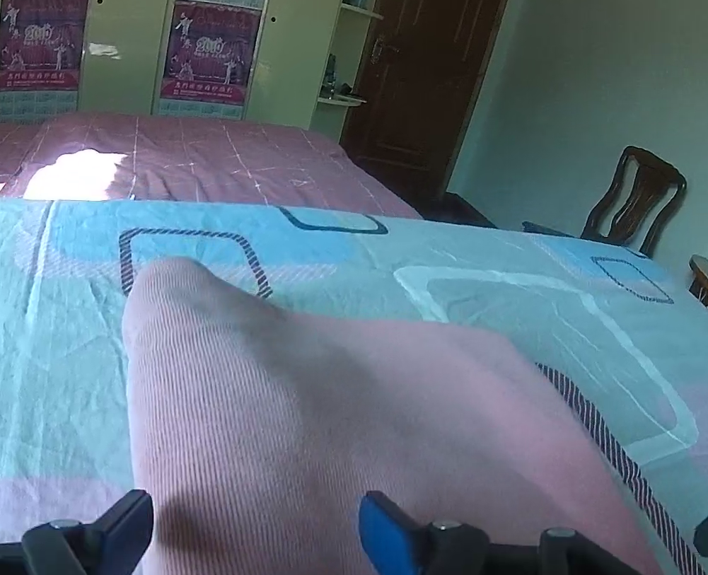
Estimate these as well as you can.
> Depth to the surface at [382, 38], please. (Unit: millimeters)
That's 2837 mm.
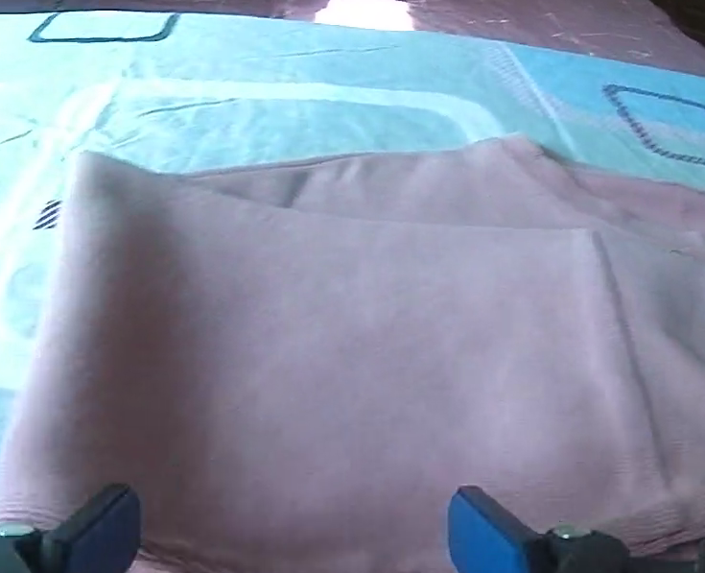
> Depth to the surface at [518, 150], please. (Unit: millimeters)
That's 353 mm.
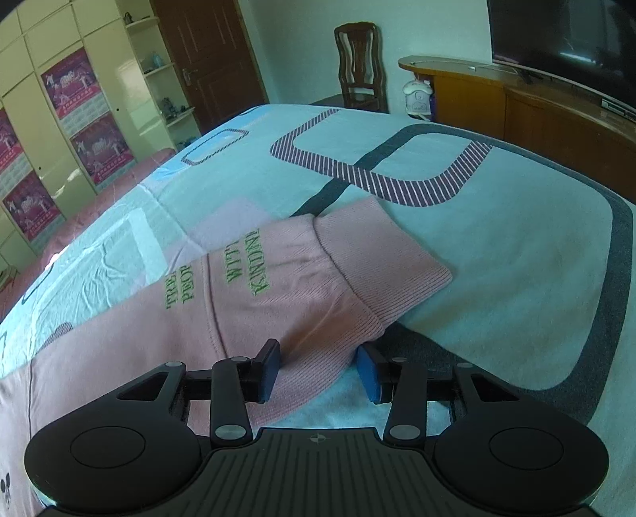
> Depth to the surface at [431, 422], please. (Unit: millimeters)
That's 107 mm.
